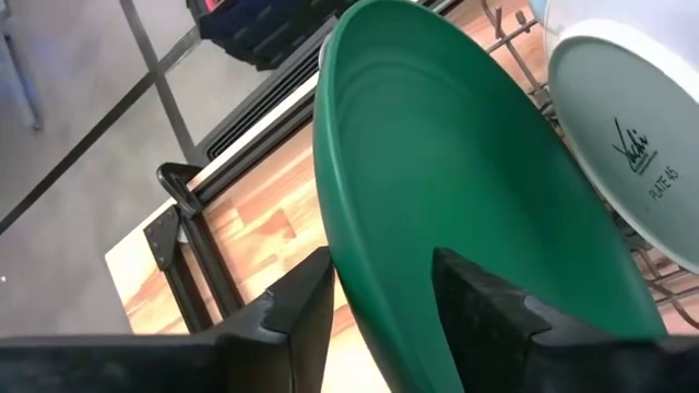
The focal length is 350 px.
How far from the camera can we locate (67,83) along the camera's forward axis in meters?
1.89

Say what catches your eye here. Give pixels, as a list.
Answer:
- dark green plate (459,187)

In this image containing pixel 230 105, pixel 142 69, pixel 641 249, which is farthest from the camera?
pixel 142 69

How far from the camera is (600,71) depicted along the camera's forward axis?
0.17 metres

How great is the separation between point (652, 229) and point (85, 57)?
239.8 cm

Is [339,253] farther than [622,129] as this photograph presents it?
No

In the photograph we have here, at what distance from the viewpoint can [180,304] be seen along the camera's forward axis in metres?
0.42

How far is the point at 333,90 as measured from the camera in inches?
4.21

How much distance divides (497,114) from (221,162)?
31.7 cm

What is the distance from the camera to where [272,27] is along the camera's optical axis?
3.845ft

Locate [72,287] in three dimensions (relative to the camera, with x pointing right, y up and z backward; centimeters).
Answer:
(-147.7, -46.2, -184.6)

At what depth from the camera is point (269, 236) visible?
0.40m

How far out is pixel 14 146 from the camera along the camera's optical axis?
205.7 cm

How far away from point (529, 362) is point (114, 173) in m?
2.08

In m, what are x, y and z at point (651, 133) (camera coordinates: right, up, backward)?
(0.140, 0.031, -0.164)

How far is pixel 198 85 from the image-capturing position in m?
1.54

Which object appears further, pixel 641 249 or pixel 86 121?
pixel 86 121

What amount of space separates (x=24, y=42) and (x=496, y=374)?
292.4 cm
